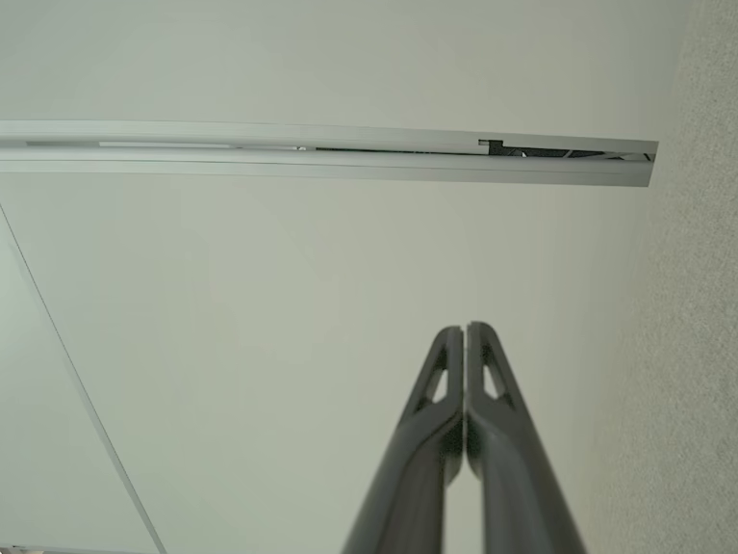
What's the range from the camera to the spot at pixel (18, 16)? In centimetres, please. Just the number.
58.3
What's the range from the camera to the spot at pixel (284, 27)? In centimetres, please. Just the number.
53.4
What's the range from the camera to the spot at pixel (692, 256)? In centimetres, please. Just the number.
25.2
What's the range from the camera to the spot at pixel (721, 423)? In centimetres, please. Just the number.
20.6
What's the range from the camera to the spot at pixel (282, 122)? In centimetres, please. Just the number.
58.5
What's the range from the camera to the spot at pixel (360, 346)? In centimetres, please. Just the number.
70.5
